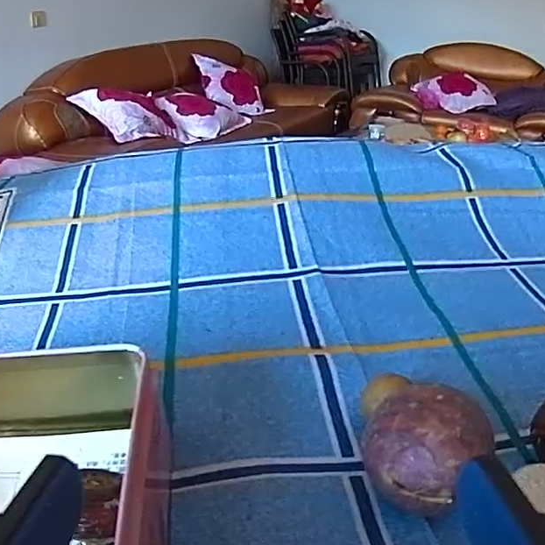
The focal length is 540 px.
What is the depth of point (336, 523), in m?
0.187
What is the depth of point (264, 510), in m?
0.194
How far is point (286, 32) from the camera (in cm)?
363.9
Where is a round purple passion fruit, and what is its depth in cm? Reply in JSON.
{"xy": [421, 435], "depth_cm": 17.2}
